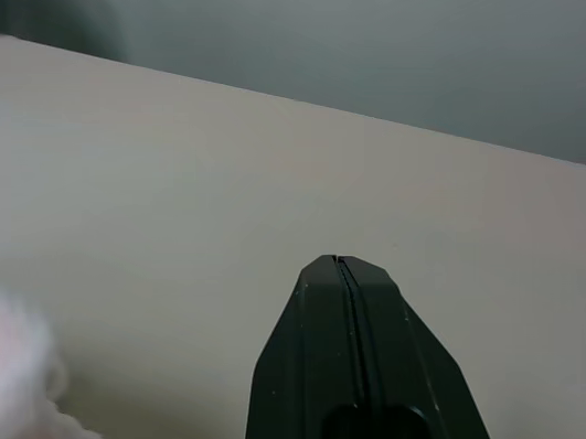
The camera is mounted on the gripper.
[request] From the camera's point of view, is the spot at (342, 344) more than 42 mm away? True or false?
[reply] True
[request] Please identify which of the spot at (273, 382) and the spot at (273, 18) is nearest the camera.
[reply] I'd say the spot at (273, 382).
[request] Find the distance between the spot at (222, 12) and the camera. Roughly is fine.
[reply] Roughly 842 mm from the viewpoint.
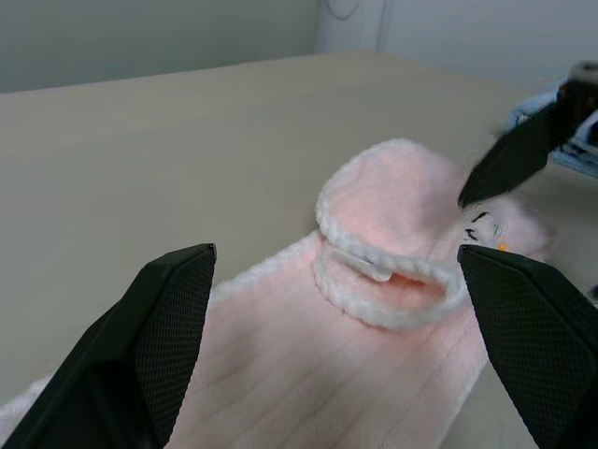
[request] From the camera's point of view, is the spot at (480, 297) more than 40 mm away? True or false?
[reply] True
[request] Please identify which of the spot at (234, 291) and the spot at (291, 246) is nearest the camera.
[reply] I'd say the spot at (234, 291).
[request] Find the distance between the spot at (543, 311) and the camera. Roughly is fine.
[reply] Roughly 68 mm from the viewpoint.
